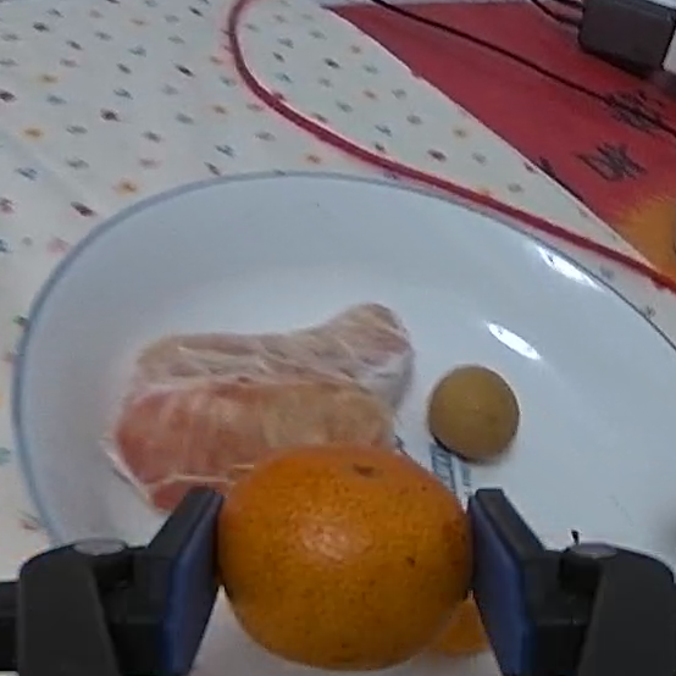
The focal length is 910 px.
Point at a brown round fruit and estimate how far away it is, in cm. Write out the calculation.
Position in the image: (472, 406)
Opposite edges: (434, 388), (514, 437)
Size in pixels = √((514 - 434)² + (437 - 388)²) = 94 px
True size ≈ 2.8 cm
Depth = focal length × true size / size in pixels = 910 × 2.8 / 94 = 27.1 cm
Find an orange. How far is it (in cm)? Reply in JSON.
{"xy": [344, 549], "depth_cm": 12.7}
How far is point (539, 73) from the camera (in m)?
0.557
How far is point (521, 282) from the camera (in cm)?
31.0
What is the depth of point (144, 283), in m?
0.258
